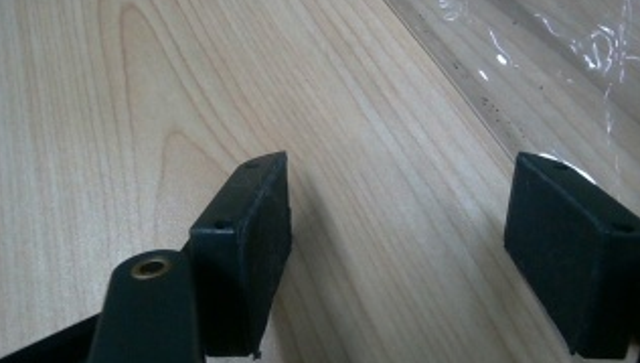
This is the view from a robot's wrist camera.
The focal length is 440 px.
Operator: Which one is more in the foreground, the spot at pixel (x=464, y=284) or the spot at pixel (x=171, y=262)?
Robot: The spot at pixel (x=171, y=262).
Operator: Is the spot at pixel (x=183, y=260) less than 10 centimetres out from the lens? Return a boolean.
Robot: True
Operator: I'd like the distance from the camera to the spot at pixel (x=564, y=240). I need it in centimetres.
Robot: About 7.1 centimetres.
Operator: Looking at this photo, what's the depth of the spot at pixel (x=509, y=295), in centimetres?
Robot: About 9.9 centimetres.
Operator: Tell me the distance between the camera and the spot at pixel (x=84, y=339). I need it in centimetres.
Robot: About 6.8 centimetres.
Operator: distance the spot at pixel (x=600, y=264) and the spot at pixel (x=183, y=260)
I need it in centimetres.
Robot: About 6.3 centimetres.
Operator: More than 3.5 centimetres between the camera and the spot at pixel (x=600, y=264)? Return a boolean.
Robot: True
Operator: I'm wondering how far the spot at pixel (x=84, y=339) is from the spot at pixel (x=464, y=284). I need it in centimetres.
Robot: About 7.6 centimetres.
